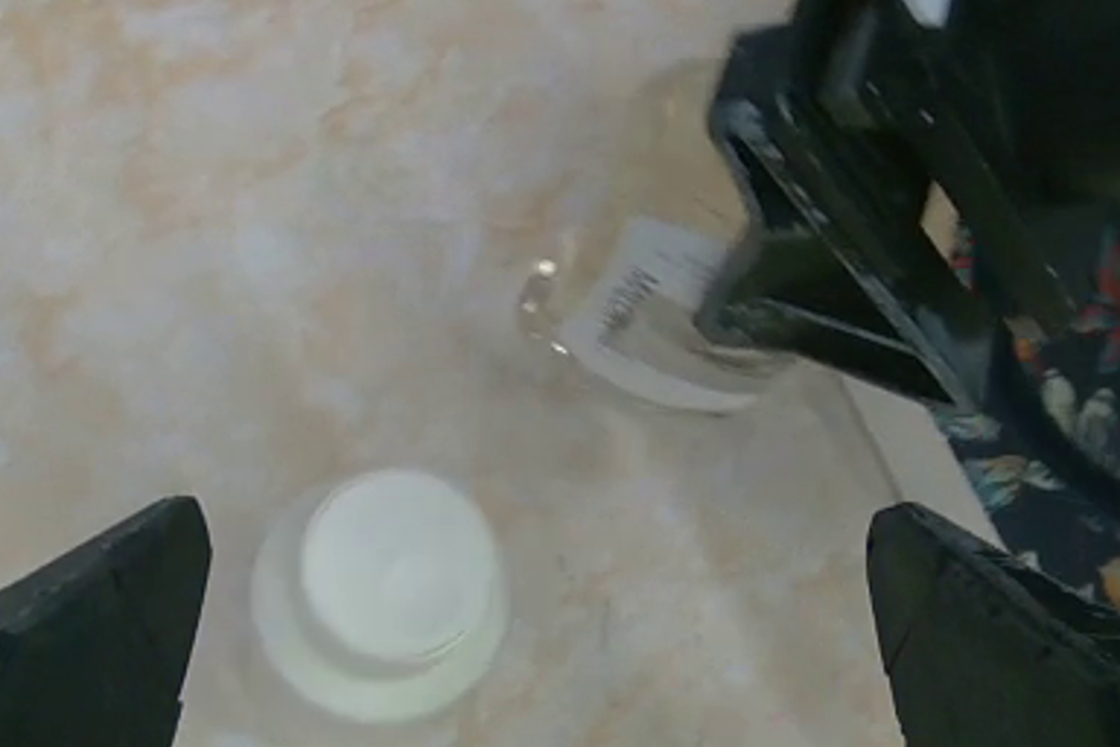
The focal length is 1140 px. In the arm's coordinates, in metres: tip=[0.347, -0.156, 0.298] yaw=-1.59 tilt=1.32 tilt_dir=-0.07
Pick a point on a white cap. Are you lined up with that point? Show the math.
White cap: pixel (377, 590)
Where the gripper would land, going straight down: (423, 727)
Gap right in the picture ≈ -0.015 m
Gap up in the picture ≈ 0.025 m
Picture right, in the arm's axes = (cos(yaw), sin(yaw)) = (cos(-1.59), sin(-1.59)) = (-0.019, -1.000)
Picture up, in the arm's axes = (-sin(yaw), cos(yaw)) = (1.000, -0.019)
Move = gap right × picture right + gap up × picture up = -0.015 × (-0.019, -1.000) + 0.025 × (1.000, -0.019) = (0.025, 0.015) m
Goal = tip + move = (0.347, -0.156) + (0.025, 0.015) = (0.372, -0.141) m
Length of the move = √(0.025² + 0.015²) = 0.029 m
Lined up (within 0.02 m)? 0.029 ≥ 0.02, so no
